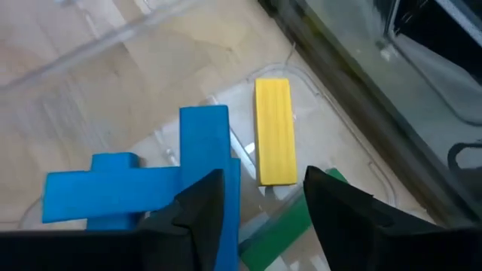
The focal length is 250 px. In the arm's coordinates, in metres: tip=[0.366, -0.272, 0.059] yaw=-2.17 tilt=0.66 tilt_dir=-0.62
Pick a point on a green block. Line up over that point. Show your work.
Green block: pixel (266, 247)
Spot straight below the gripper: (256, 190)
Gap right in the picture ≈ 0.003 m
Gap up in the picture ≈ -0.033 m
Picture right, in the arm's axes = (cos(yaw), sin(yaw)) = (cos(-2.17), sin(-2.17)) = (-0.564, -0.826)
Picture up, in the arm's axes = (-sin(yaw), cos(yaw)) = (0.826, -0.564)
Move = gap right × picture right + gap up × picture up = 0.003 × (-0.564, -0.826) + (-0.033) × (0.826, -0.564) = (-0.029, 0.016) m
New position = tip + move = (0.366, -0.272) + (-0.029, 0.016) = (0.337, -0.256) m
Distance to move = √((-0.029)² + 0.016²) = 0.033 m
Lined up before the move (within 0.02 m)? 0.033 ≥ 0.02, so no
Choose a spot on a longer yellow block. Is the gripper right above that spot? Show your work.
Longer yellow block: pixel (275, 131)
Spot straight below the gripper: (256, 190)
Gap right in the picture ≈ 0.011 m
Gap up in the picture ≈ 0.037 m
Picture right, in the arm's axes = (cos(yaw), sin(yaw)) = (cos(-2.17), sin(-2.17)) = (-0.564, -0.826)
Picture up, in the arm's axes = (-sin(yaw), cos(yaw)) = (0.826, -0.564)
Move = gap right × picture right + gap up × picture up = 0.011 × (-0.564, -0.826) + 0.037 × (0.826, -0.564) = (0.024, -0.030) m
New position = tip + move = (0.366, -0.272) + (0.024, -0.030) = (0.390, -0.302) m
Distance to move = √(0.024² + (-0.030)²) = 0.038 m
Lined up (within 0.02 m)? 0.038 ≥ 0.02, so no
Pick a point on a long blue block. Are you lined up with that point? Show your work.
Long blue block: pixel (84, 194)
Spot straight below the gripper: (256, 190)
Gap right in the picture ≈ -0.093 m
Gap up in the picture ≈ -0.006 m
Picture right, in the arm's axes = (cos(yaw), sin(yaw)) = (cos(-2.17), sin(-2.17)) = (-0.564, -0.826)
Picture up, in the arm's axes = (-sin(yaw), cos(yaw)) = (0.826, -0.564)
Move = gap right × picture right + gap up × picture up = -0.093 × (-0.564, -0.826) + (-0.006) × (0.826, -0.564) = (0.047, 0.080) m
New position = tip + move = (0.366, -0.272) + (0.047, 0.080) = (0.413, -0.192) m
Distance to move = √(0.047² + 0.080²) = 0.093 m
Lined up (within 0.02 m)? 0.093 ≥ 0.02, so no
